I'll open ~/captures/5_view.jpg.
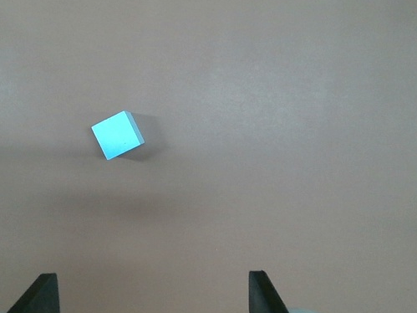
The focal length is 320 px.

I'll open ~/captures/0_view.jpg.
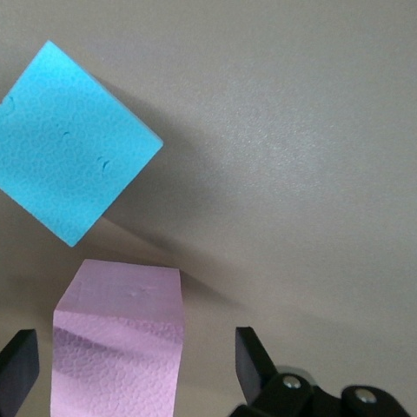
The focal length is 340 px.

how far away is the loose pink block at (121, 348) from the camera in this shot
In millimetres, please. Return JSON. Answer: {"result_mm": 150}
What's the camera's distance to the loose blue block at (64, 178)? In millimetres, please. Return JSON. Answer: {"result_mm": 134}
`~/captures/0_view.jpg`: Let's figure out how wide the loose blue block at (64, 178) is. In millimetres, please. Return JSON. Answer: {"result_mm": 57}
